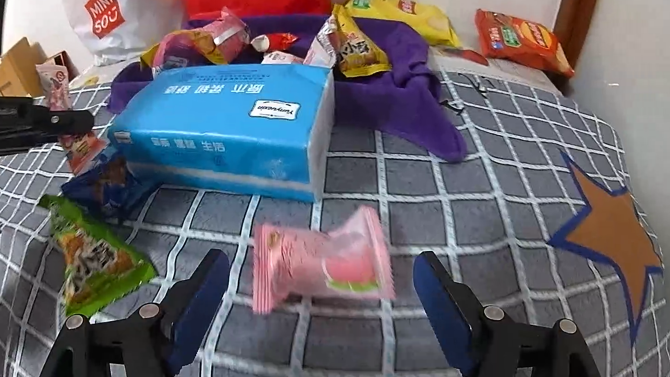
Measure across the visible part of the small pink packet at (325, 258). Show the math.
True size ≈ 7.2 cm
Edge pixels: (253, 267), (389, 251)
Apparent size = √((389 - 253)² + (267 - 251)²) = 137 px
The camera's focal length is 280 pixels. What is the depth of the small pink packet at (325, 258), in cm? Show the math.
Depth = focal length · true size / apparent size = 280 · 7.2 / 137 = 14.7 cm
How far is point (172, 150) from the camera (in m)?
0.16
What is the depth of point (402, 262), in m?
0.15
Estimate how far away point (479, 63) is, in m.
0.34
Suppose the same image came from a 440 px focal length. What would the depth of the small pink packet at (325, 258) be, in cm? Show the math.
Depth = focal length · true size / apparent size = 440 · 7.2 / 137 = 23.1 cm
